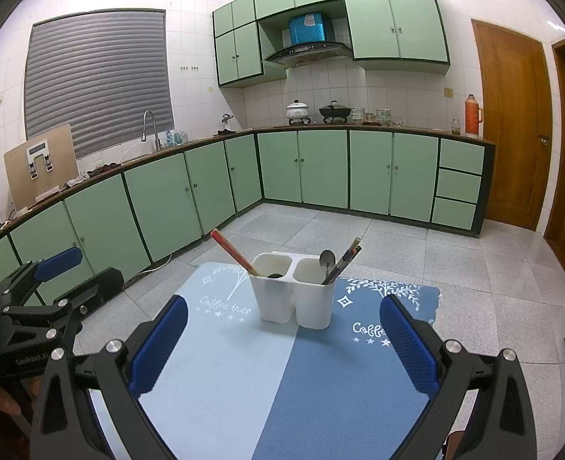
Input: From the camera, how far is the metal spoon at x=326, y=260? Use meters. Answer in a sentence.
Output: Relative to the camera, the metal spoon at x=326, y=260 sits at a depth of 0.407 meters.
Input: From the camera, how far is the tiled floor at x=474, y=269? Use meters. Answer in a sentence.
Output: Relative to the camera, the tiled floor at x=474, y=269 sits at a depth of 1.153 meters.
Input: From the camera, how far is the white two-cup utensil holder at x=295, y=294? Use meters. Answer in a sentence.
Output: Relative to the camera, the white two-cup utensil holder at x=295, y=294 sits at a depth of 0.391 meters.
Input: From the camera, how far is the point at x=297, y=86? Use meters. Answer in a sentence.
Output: Relative to the camera, the point at x=297, y=86 sits at a depth of 2.259 meters.
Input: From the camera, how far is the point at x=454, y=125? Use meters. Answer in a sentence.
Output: Relative to the camera, the point at x=454, y=125 sits at a depth of 1.287 meters.
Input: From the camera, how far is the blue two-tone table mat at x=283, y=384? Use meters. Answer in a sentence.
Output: Relative to the camera, the blue two-tone table mat at x=283, y=384 sits at a depth of 0.319 meters.
